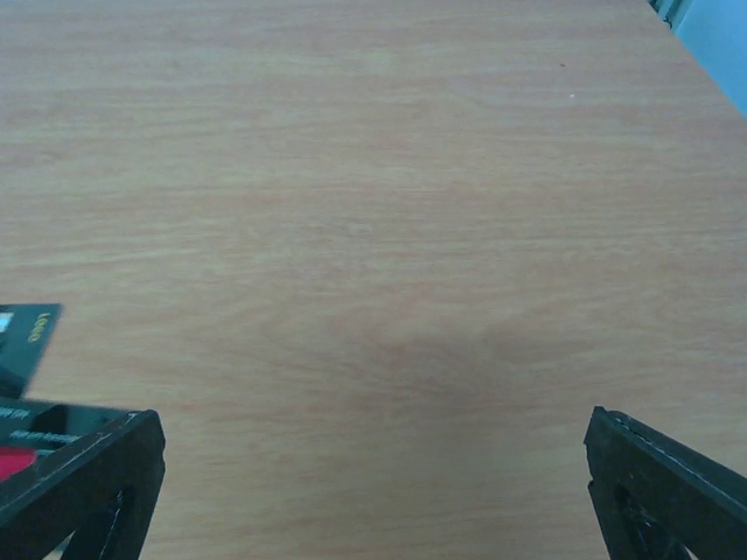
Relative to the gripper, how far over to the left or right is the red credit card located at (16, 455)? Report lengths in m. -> 0.145 m left.
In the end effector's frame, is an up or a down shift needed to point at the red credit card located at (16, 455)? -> Down.
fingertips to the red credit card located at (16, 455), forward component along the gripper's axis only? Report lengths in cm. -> 6.3 cm.
